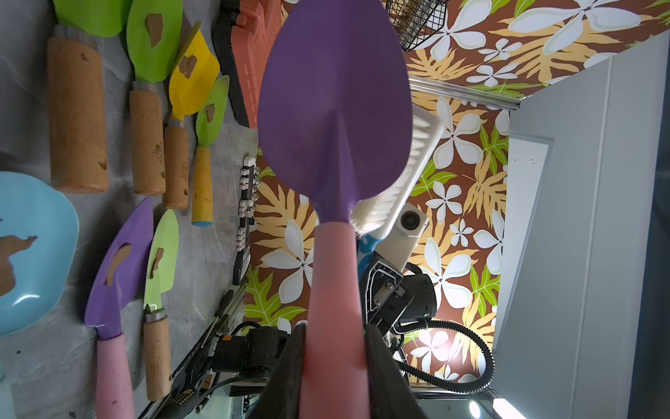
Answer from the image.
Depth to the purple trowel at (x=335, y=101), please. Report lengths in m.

0.108 metres

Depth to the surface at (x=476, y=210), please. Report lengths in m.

0.888 metres

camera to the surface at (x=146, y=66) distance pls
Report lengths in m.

0.207 metres

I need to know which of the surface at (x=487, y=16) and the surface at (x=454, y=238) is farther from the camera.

the surface at (x=454, y=238)

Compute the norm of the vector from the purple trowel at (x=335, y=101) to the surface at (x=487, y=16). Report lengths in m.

0.711 metres

